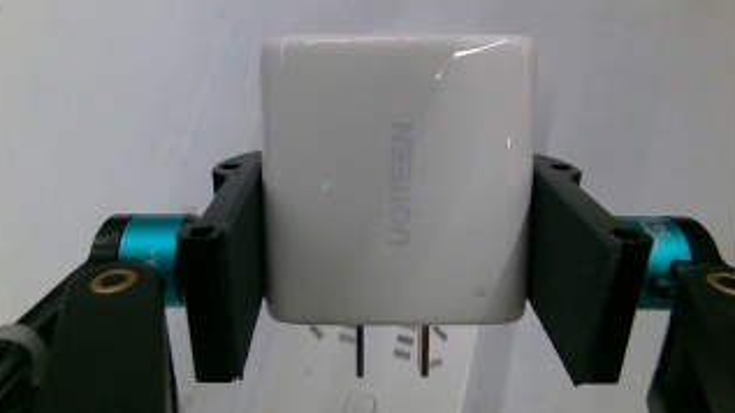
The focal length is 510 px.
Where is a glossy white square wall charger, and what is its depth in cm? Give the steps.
Pixel: (397, 112)
Opposite edges: (265, 179), (529, 179)
Apparent size = 529 - 265 = 264 px
Actual size ≈ 4.7 cm
Distance = focal length · actual size / apparent size = 510 · 4.7 / 264 = 9.1 cm
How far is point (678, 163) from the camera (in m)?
0.280
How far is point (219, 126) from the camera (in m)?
0.293
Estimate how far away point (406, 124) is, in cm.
8.6
